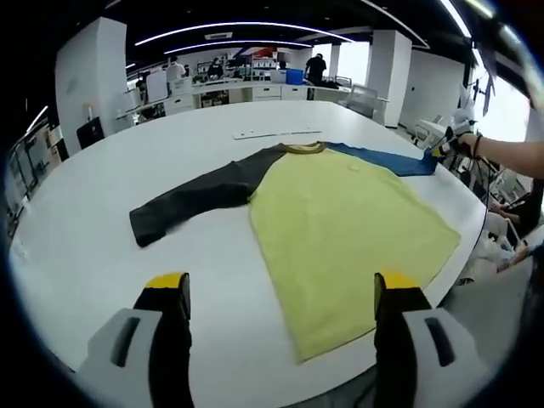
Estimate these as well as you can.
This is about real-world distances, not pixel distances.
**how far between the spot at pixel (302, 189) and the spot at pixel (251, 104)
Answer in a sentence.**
The Euclidean distance from the spot at pixel (302, 189) to the spot at pixel (251, 104) measures 79.2 cm.

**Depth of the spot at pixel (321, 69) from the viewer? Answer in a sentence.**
The image puts the spot at pixel (321, 69) at a depth of 367.5 cm.

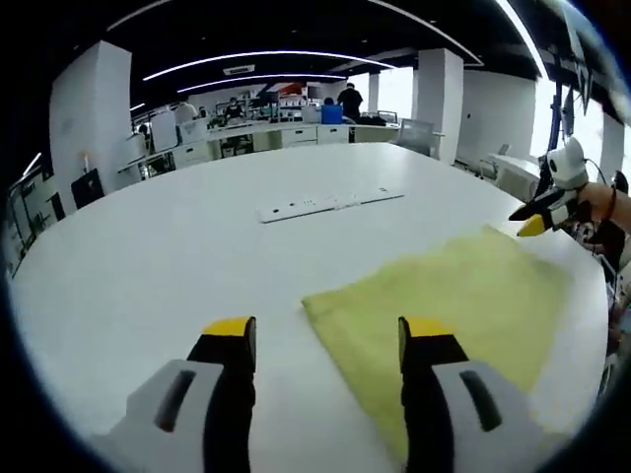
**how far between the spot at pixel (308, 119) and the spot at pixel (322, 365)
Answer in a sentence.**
The Euclidean distance from the spot at pixel (308, 119) to the spot at pixel (322, 365) measures 292.5 cm.

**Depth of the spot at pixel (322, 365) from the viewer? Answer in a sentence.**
The image puts the spot at pixel (322, 365) at a depth of 14.0 cm.

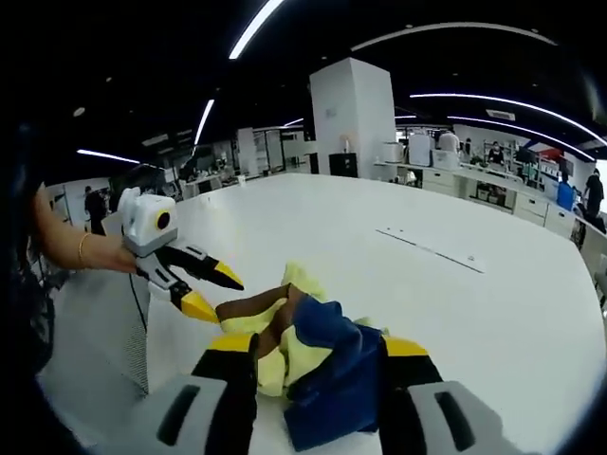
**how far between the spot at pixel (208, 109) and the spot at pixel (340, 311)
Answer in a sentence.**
The Euclidean distance from the spot at pixel (208, 109) to the spot at pixel (340, 311) measures 526.6 cm.

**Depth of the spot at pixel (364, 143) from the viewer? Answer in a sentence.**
The image puts the spot at pixel (364, 143) at a depth of 254.6 cm.

